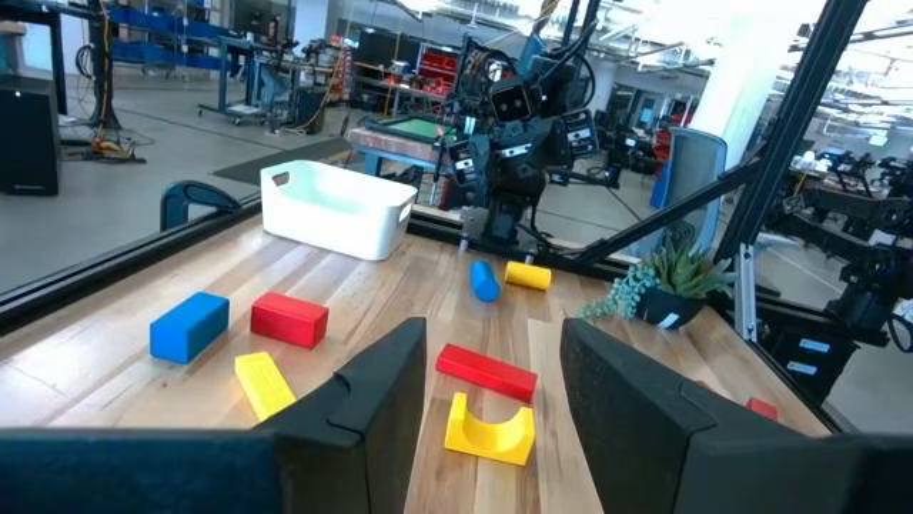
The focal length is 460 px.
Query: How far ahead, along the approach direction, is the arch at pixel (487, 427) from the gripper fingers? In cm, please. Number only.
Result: 18.9
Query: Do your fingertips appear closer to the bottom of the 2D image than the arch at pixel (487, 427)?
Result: no
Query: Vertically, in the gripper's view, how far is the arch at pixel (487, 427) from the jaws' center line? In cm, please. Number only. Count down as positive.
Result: 18.2
